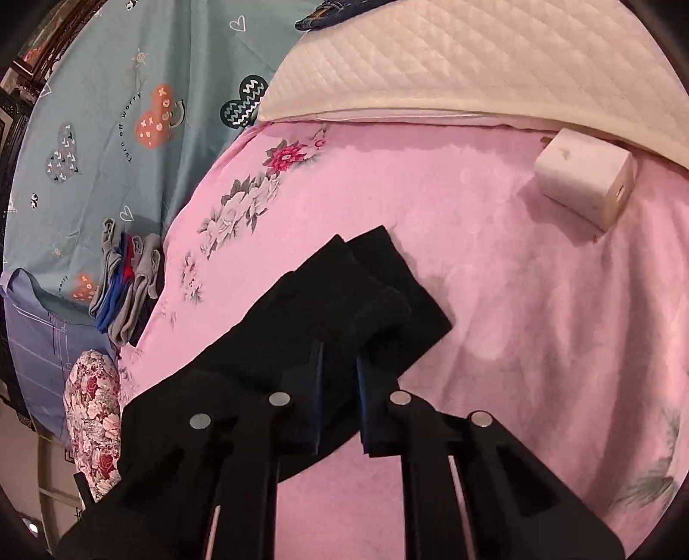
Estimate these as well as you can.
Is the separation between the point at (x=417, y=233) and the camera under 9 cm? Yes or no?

no

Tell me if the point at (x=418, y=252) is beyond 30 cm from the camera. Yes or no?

no

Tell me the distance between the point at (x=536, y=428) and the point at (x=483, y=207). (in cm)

It comes to 12.7 cm.

